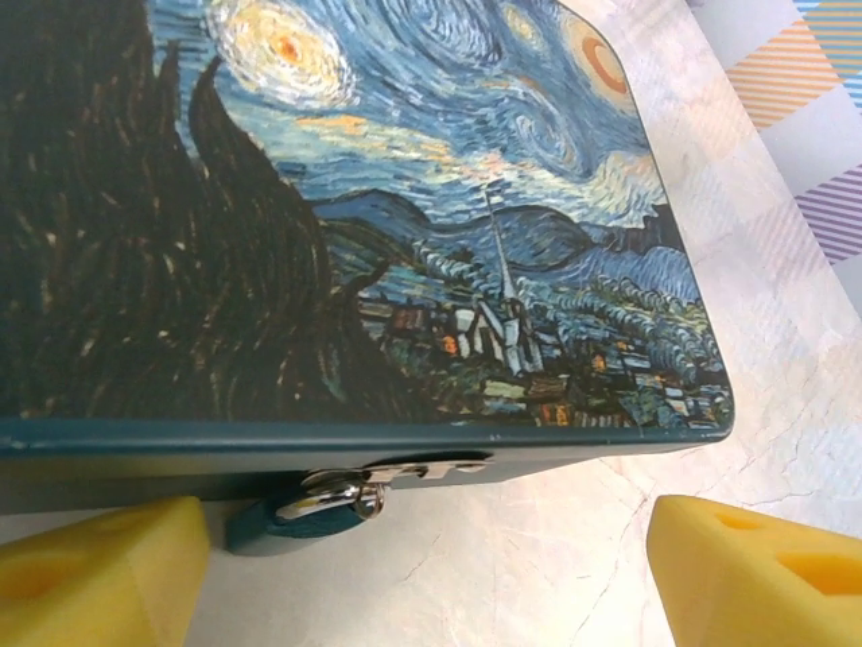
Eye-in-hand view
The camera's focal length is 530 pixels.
the small bluish padlock seen at column 276, row 523 lateral offset from the jaws = 3.0cm to the left
sideways move to the painted tin seen at column 404, row 202 = 0.4cm to the left
the small bluish padlock seen at column 276, row 523 along-axis distance ahead of gripper = 1.0cm
forward distance from fingertips along the tool axis to the painted tin seen at column 404, row 202 = 1.6cm
